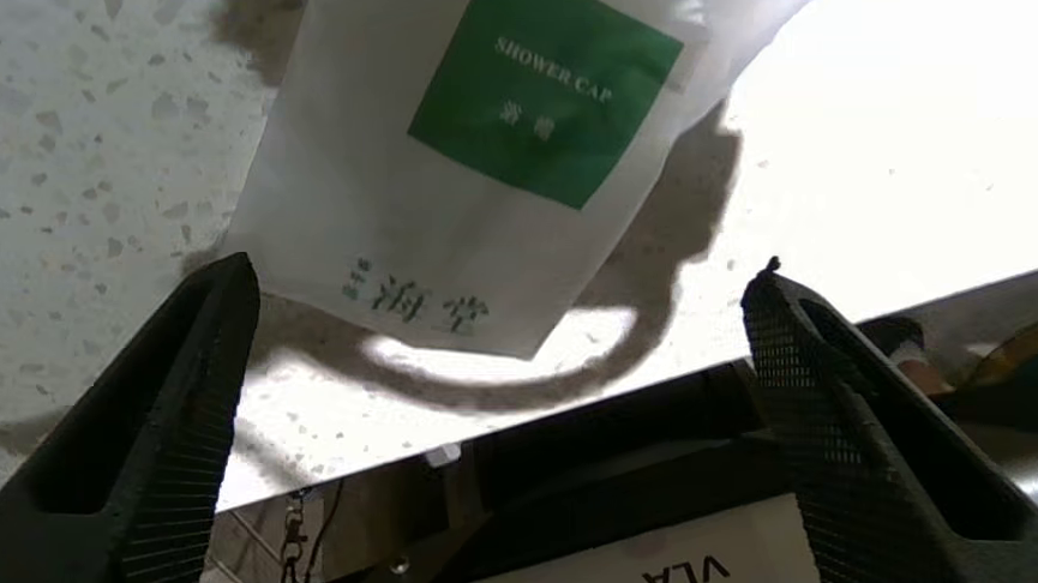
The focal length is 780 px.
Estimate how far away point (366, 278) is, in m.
0.130
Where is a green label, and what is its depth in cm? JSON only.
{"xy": [553, 68], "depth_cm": 10.5}
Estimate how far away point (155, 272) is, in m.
0.151
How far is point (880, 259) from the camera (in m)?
0.164
